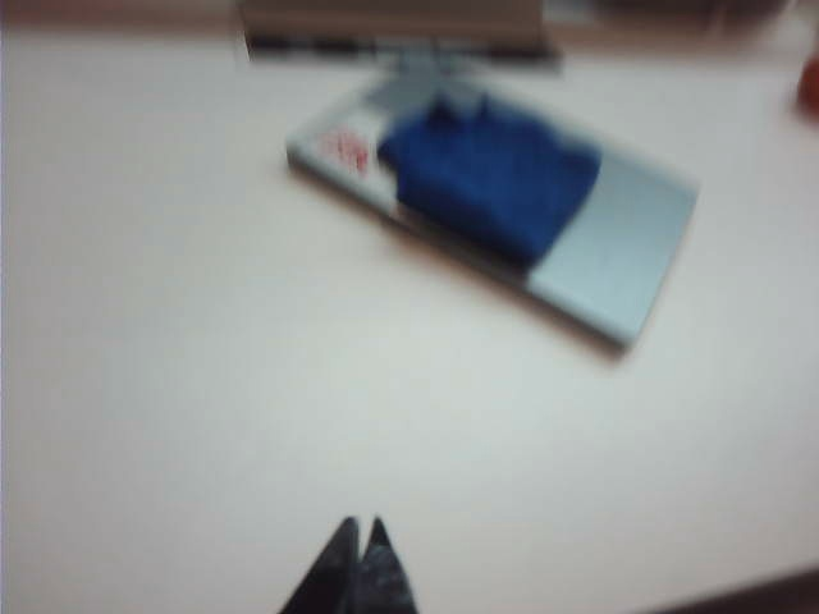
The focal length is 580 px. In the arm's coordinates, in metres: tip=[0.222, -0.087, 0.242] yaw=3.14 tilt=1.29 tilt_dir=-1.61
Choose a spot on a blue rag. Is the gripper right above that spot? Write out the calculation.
Blue rag: pixel (490, 173)
Going straight down, the gripper lands: below the image
Gap right in the image ≈ 0.088 m
Gap up in the image ≈ 0.389 m
Image right, in the arm's axes = (cos(yaw), sin(yaw)) = (cos(3.14), sin(3.14)) = (-1.000, 0.002)
Image up, in the arm's axes = (-sin(yaw), cos(yaw)) = (-0.002, -1.000)
Move = gap right * image right + gap up * image up = 0.088 * (-1.000, 0.002) + 0.389 * (-0.002, -1.000) = (-0.089, -0.389) m
Target = tip + move = (0.222, -0.087) + (-0.089, -0.389) = (0.133, -0.476) m
Length of the move = sqrt((-0.089)^2 + (-0.389)^2) = 0.399 m
Lined up (within 0.02 m)? 0.399 >= 0.02, so no
